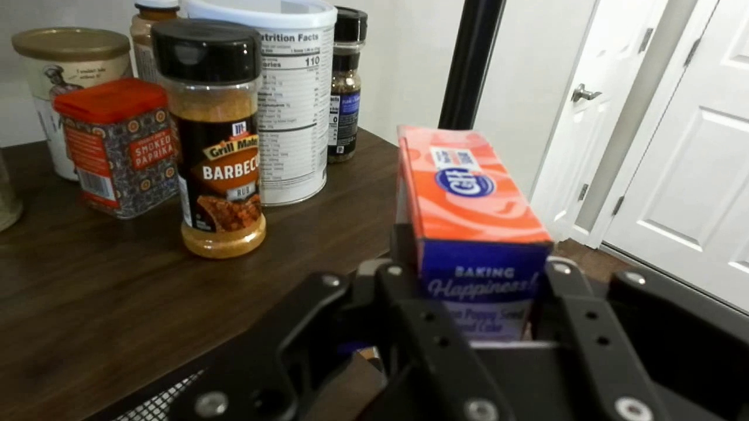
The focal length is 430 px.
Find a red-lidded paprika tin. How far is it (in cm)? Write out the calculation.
Position in the image: (119, 145)
Edges: (105, 82), (140, 214)
Apparent size = √((140 − 105)² + (214 − 82)²) = 137 px
True size ≈ 9.2 cm
Distance = focal length × true size ÷ apparent size = 430 × 9.2 ÷ 137 = 28.9 cm
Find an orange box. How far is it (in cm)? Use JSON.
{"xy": [474, 193], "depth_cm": 14.0}
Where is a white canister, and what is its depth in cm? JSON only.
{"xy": [295, 106], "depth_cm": 29.8}
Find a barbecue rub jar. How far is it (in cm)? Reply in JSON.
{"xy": [219, 158], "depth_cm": 24.3}
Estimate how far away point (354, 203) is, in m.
0.362
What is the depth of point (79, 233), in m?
0.286
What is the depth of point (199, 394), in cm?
8.0
